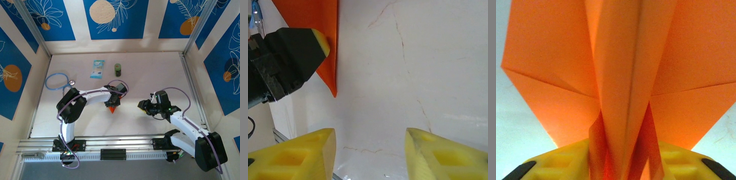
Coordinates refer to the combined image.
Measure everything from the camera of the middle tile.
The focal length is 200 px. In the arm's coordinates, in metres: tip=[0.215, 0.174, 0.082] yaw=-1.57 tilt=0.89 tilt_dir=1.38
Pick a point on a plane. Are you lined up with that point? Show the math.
Plane: at (302, 1)
Spot straight below the gripper: (450, 94)
Gap right in the image ≈ -0.185 m
Gap up in the image ≈ 0.061 m
Image right, in the arm's axes = (cos(yaw), sin(yaw)) = (cos(-1.57), sin(-1.57)) = (0.001, -1.000)
Image up, in the arm's axes = (-sin(yaw), cos(yaw)) = (1.000, 0.001)
Move = gap right × image right + gap up × image up = -0.185 × (0.001, -1.000) + 0.061 × (1.000, 0.001) = (0.061, 0.185) m
New position = tip + move = (0.215, 0.174) + (0.061, 0.185) = (0.276, 0.359) m
Distance to move = √(0.061² + 0.185²) = 0.195 m
Lined up (within 0.02 m)? 0.195 ≥ 0.02, so no
